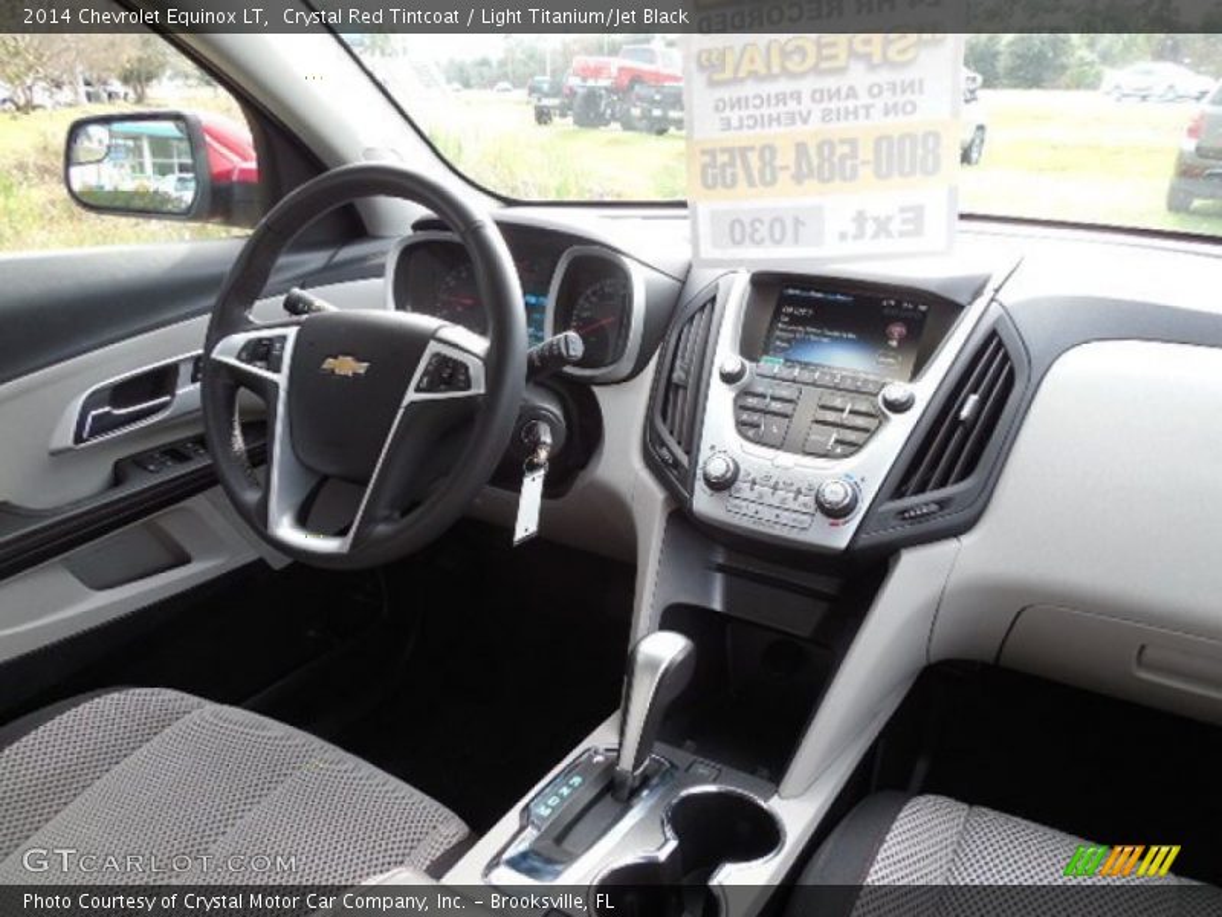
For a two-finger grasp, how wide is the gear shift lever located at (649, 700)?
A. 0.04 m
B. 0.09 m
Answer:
A
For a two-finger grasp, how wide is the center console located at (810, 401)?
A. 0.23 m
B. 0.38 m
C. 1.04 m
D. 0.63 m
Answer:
A
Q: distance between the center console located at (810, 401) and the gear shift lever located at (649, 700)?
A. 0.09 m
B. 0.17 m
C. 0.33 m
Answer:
C
